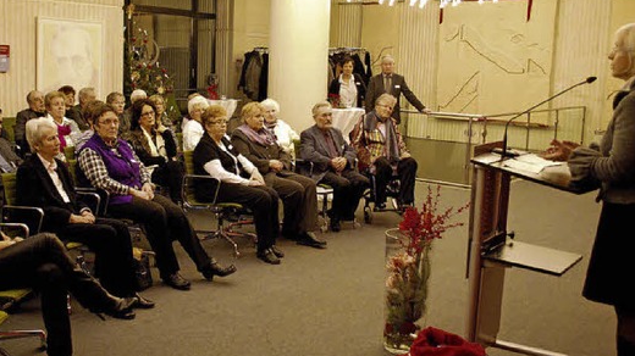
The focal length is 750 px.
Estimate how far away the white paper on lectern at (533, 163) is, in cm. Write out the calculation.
Edges: (502, 162), (563, 162)
Physical size ≈ 29.1 cm
Size in the image = 563 − 502 = 61 px
Distance = focal length × physical size ÷ size in the image = 750 × 29.1 ÷ 61 = 357.8 cm
